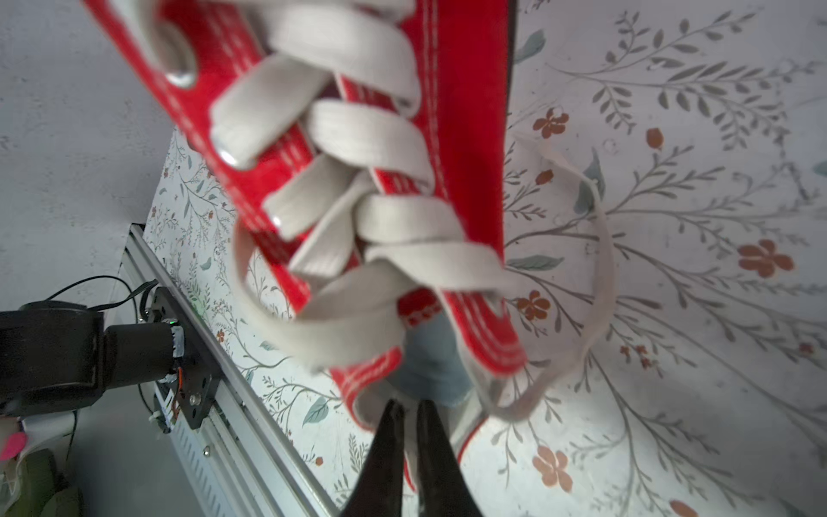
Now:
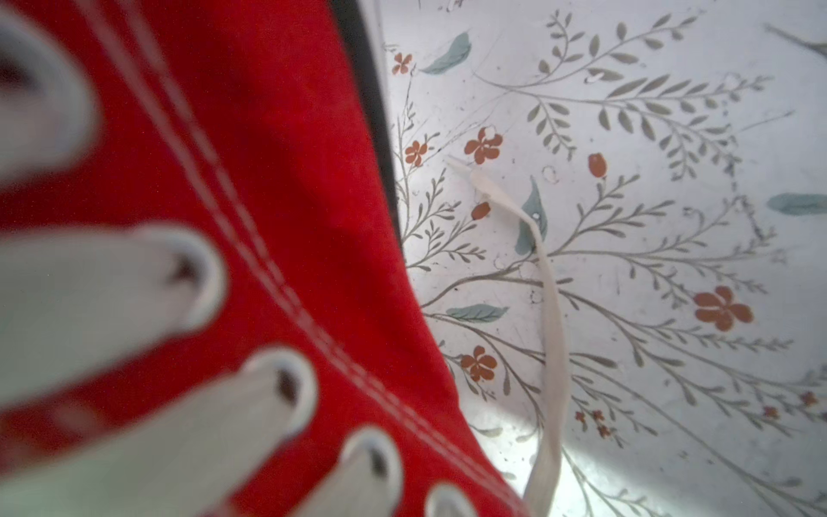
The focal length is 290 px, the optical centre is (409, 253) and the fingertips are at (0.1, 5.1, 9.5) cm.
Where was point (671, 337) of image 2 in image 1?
[715, 283]
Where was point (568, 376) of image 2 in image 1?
[614, 314]
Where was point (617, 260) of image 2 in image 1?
[668, 217]
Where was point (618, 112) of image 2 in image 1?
[677, 93]
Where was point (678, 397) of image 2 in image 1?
[718, 334]
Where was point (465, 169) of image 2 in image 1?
[532, 142]
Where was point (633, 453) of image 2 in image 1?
[673, 382]
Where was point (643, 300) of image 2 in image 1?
[690, 251]
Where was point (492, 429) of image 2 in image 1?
[541, 361]
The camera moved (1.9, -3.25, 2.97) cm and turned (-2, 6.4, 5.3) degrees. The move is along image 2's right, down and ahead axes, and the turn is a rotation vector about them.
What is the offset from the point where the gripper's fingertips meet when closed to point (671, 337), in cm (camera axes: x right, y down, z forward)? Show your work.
Same point in image 1: (715, 283)
Lens distortion: small
Without the rotation = (715, 283) rotated by (2, -6.4, -5.3) degrees = (654, 246)
Disparity in y = 246 - 337 = -91 px
Pixels from centre = 246 - 253 = -7 px
Depth = (focal length * move down - pixels from centre * move ahead) / disparity = (290 * (-3.25) - (-7) * 2.97) / (-91) = (-942.5 - (-20.79)) / (-91) = -921.71 / (-91) = 10.1 cm
Right of the camera = (x - centre x) * depth / focal length = (671 - 409) * 10.1 / 290 = 9.1 cm
Down from the camera = (y - centre y) * depth / focal length = (337 - 253) * 10.1 / 290 = 2.9 cm
Offset = (right, down, depth) - fingertips = (9.1, 2.9, 10.1) - (0.1, 5.1, 9.5) = (9.0, -2.2, 0.6) cm
Between the fingers? no
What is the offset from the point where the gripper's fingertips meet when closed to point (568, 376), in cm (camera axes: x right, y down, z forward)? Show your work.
Same point in image 1: (614, 314)
Lens distortion: small
Without the rotation = (614, 314) rotated by (2, -6.4, -5.3) degrees = (572, 283)
Disparity in y = 283 - 376 = -93 px
Pixels from centre = 283 - 253 = 30 px
Depth = (focal length * move down - pixels from centre * move ahead) / disparity = (290 * (-3.25) - 30 * 2.97) / (-93) = (-942.5 - 89.1) / (-93) = -1031.6 / (-93) = 11.1 cm
Right of the camera ~ 6.1 cm
Down from the camera ~ 4.4 cm
Offset = (right, down, depth) - fingertips = (6.1, 4.4, 11.1) - (0.1, 5.1, 9.5) = (6.0, -0.7, 1.6) cm
Between the fingers? no
